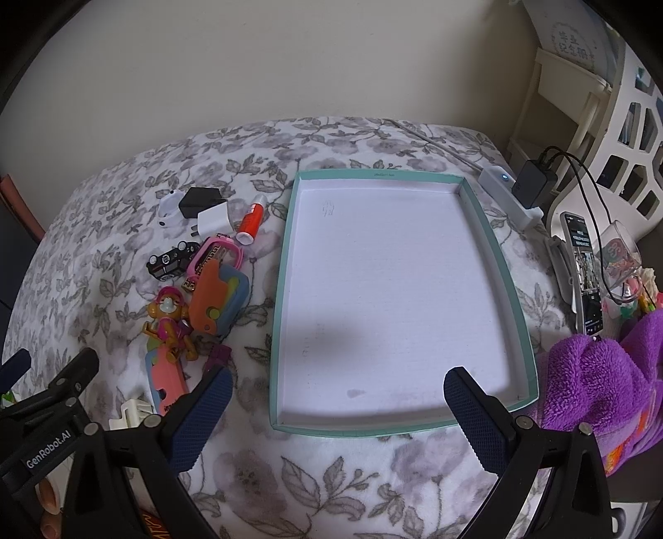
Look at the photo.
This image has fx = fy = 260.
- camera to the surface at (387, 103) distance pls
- 0.426 m.
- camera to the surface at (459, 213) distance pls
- 0.300 m.
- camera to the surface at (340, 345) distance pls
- 0.222 m.
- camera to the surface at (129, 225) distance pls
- 0.324 m.
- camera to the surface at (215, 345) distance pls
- 0.217 m.
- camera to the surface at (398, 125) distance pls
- 0.425 m.
